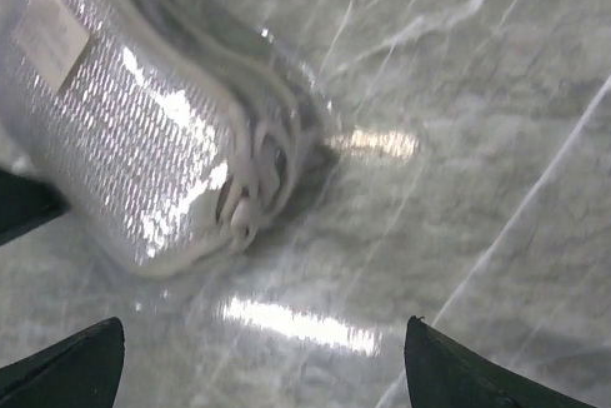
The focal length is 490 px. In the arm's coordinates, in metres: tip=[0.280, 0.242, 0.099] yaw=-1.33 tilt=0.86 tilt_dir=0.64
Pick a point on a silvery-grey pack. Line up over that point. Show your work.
Silvery-grey pack: at (164, 113)
Spot straight below the gripper: (347, 295)
Gap right in the image ≈ -0.056 m
Gap up in the image ≈ 0.075 m
Image right, in the arm's axes = (cos(yaw), sin(yaw)) = (cos(-1.33), sin(-1.33)) = (0.238, -0.971)
Image up, in the arm's axes = (-sin(yaw), cos(yaw)) = (0.971, 0.238)
Move = gap right × image right + gap up × image up = -0.056 × (0.238, -0.971) + 0.075 × (0.971, 0.238) = (0.059, 0.072) m
New position = tip + move = (0.280, 0.242) + (0.059, 0.072) = (0.339, 0.314) m
Distance to move = √(0.059² + 0.072²) = 0.093 m
Already lined up (within 0.02 m)? 0.093 ≥ 0.02, so no
